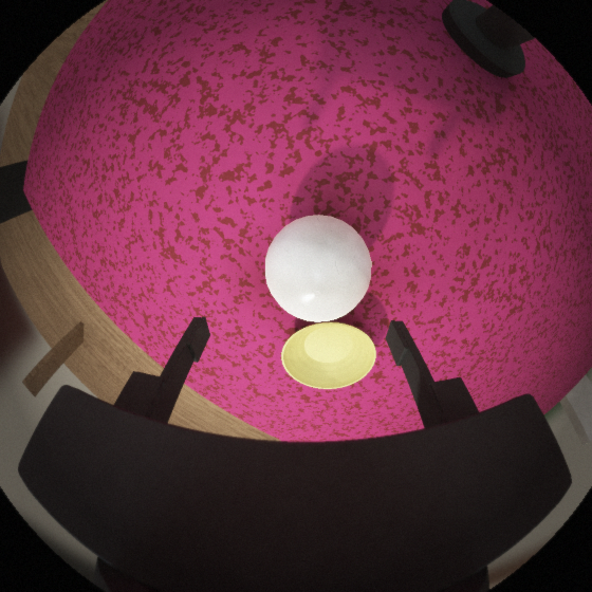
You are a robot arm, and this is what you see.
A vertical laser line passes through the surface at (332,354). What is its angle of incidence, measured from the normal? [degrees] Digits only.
0
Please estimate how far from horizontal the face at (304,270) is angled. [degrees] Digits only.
23
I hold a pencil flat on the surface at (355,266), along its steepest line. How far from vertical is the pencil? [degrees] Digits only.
47
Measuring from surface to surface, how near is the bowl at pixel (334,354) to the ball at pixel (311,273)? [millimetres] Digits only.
18
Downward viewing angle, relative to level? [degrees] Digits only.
60
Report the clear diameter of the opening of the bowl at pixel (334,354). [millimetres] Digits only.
84
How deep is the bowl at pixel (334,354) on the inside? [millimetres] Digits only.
20
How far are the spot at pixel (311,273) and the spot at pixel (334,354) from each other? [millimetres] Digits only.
133
